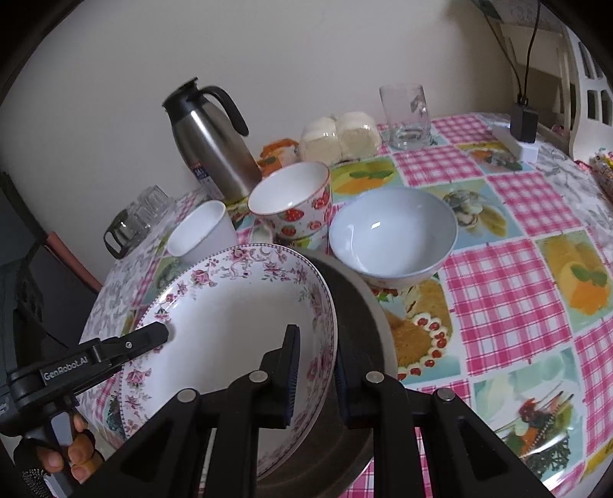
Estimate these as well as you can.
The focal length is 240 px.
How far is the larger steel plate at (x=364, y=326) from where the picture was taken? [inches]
5.9 in.
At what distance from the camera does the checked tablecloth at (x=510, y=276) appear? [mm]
Approximately 167 mm.
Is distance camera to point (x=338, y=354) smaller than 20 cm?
yes
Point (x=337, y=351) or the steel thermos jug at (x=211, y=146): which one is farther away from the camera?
Looks like the steel thermos jug at (x=211, y=146).
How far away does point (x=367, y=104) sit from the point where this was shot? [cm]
About 45.2 cm.
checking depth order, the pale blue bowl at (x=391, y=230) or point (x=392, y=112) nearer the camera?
The pale blue bowl at (x=391, y=230), by the look of it.
